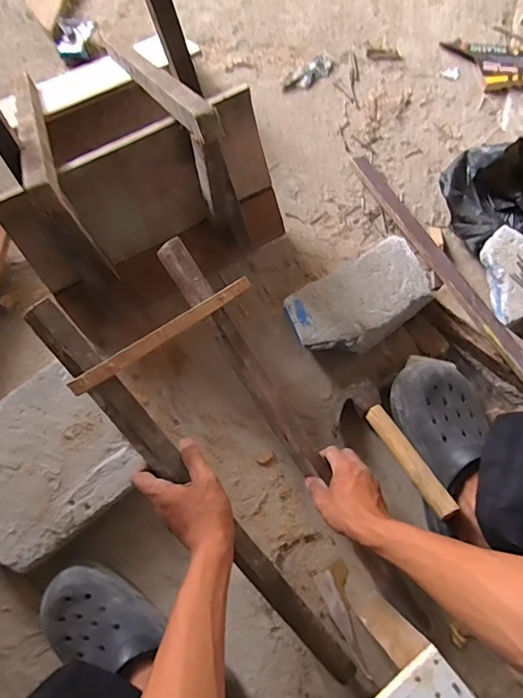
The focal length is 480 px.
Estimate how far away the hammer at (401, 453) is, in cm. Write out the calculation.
Opposite edges: (349, 385), (443, 519)
Physical size across the view ≈ 22.1 cm
Size in the image = √((443 - 349)² + (519 - 385)²) = 164 px
Distance from the camera = focal length × physical size / size in the image = 480 × 22.1 / 164 = 64.7 cm
